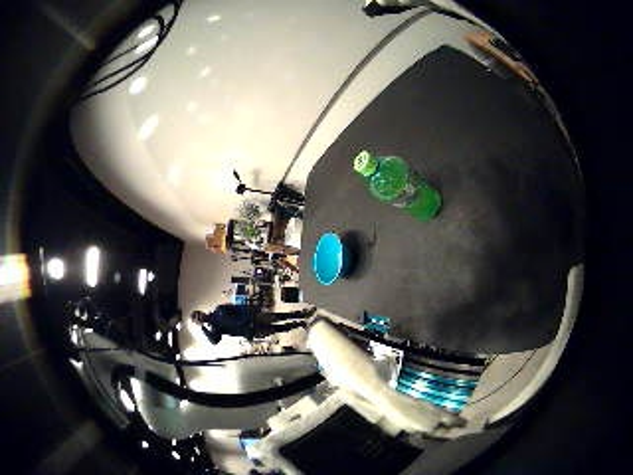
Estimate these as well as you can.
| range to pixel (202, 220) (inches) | 91 |
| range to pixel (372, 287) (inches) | 16 |
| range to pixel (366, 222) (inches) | 19 |
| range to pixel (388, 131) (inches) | 17 |
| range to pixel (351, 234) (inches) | 21 |
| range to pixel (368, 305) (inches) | 15 |
